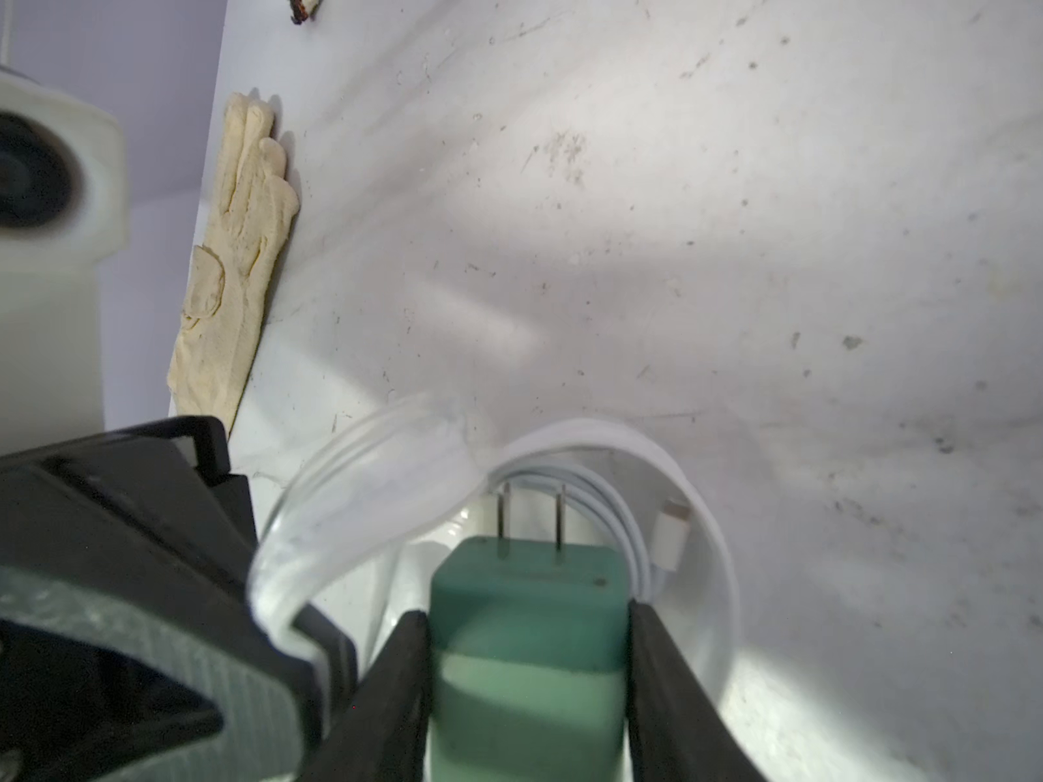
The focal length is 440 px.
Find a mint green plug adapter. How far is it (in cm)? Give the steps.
Location: (527, 601)
Edge pixels: (432, 659), (626, 659)
Apparent size = 626 - 432 = 194 px
Actual size ≈ 3.7 cm
Distance from the camera = focal length * actual size / apparent size = 440 * 3.7 / 194 = 8.4 cm
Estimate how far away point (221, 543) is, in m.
0.09
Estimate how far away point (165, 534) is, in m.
0.08
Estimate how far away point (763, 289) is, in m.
0.11
